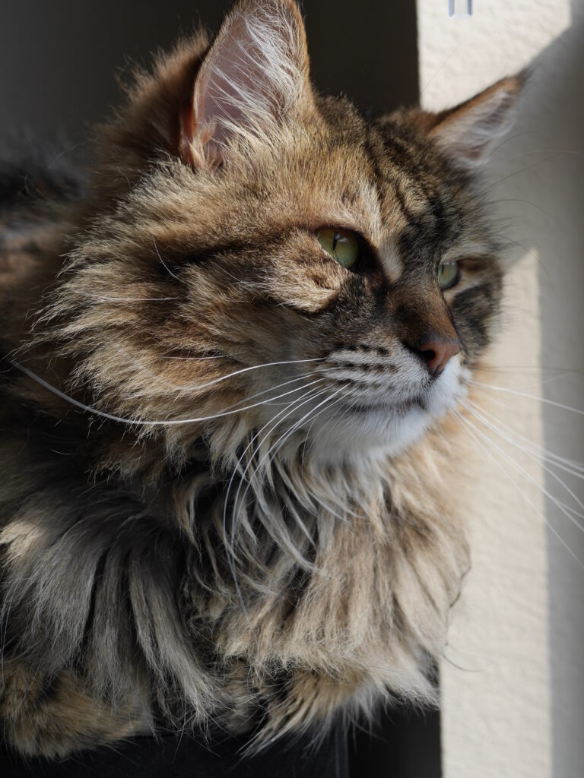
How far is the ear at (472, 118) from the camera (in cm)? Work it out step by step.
Edges: (526, 70), (457, 163)
Real size: about 4.5 cm
Size in pixels = sqrt((526 - 457)^2 + (163 - 70)^2) = 116 px
Focal length: about 1120 px
Distance = focal length * real size / size in pixels = 1120 * 4.5 / 116 = 43.4 cm
